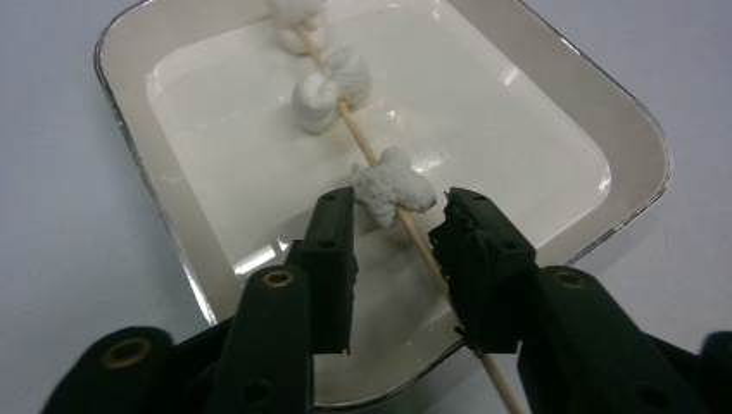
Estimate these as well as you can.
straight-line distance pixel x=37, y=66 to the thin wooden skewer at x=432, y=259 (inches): 6.3
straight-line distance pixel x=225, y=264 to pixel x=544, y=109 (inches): 5.1
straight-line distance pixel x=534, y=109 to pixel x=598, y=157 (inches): 1.2
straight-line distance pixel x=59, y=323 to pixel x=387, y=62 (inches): 5.4
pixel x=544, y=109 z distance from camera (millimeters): 147
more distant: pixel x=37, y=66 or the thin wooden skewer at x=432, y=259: pixel x=37, y=66
